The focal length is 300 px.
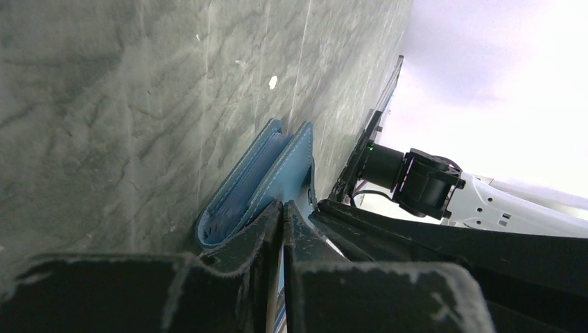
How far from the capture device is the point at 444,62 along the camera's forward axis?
1.988ft

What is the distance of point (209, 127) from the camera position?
105mm

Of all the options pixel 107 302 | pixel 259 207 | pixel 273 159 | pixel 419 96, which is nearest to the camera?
pixel 107 302

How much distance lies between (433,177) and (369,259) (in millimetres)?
309

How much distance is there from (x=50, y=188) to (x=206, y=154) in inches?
2.01

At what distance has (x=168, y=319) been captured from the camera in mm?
31

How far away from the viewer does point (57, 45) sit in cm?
5.4

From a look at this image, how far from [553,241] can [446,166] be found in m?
0.326

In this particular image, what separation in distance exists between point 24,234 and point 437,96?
72.8 cm

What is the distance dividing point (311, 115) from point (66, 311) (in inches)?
7.27

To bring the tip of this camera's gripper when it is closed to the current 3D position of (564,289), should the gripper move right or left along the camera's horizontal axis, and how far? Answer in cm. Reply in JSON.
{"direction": "right", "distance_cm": 9.8}

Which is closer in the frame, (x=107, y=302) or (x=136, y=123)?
(x=107, y=302)

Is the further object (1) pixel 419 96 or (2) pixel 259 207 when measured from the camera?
(1) pixel 419 96

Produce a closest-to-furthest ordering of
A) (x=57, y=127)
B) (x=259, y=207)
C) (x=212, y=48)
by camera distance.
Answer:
1. (x=57, y=127)
2. (x=212, y=48)
3. (x=259, y=207)

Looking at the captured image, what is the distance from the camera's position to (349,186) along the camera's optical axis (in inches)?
17.20

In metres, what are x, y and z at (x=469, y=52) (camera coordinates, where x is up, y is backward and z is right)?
(0.224, -0.571, 0.341)

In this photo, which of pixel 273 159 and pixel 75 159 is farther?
pixel 273 159

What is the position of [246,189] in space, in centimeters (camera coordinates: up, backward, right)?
(-1.0, -13.4, -2.1)

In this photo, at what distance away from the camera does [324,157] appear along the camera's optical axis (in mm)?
281

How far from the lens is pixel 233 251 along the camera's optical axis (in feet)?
0.272

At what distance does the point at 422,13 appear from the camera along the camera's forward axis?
0.568m

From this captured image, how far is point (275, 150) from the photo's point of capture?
15.1cm

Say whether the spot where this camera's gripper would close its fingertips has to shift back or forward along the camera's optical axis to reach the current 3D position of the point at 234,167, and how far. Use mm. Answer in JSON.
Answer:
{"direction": "back", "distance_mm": 19}

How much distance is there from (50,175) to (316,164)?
0.708 ft

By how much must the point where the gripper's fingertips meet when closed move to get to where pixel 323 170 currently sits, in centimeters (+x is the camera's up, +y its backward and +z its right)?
(1.6, -14.6, 3.6)

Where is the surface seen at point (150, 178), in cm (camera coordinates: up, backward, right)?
(-0.3, -8.7, -4.2)

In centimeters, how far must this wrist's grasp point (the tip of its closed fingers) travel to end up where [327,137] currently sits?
13.2
